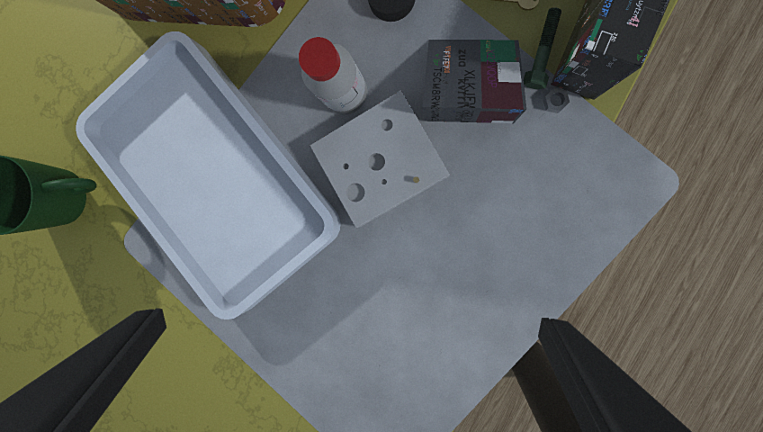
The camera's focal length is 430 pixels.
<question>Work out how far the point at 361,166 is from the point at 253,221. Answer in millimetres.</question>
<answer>126</answer>
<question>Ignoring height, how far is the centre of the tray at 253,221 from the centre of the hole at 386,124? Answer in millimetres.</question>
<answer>187</answer>
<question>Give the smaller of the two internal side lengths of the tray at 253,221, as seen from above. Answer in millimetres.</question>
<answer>136</answer>
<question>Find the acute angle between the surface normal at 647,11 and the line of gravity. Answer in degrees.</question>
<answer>0</answer>
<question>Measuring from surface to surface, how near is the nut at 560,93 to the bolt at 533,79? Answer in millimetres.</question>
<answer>5</answer>
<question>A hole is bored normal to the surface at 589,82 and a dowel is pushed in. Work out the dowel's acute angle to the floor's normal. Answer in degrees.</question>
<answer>90</answer>
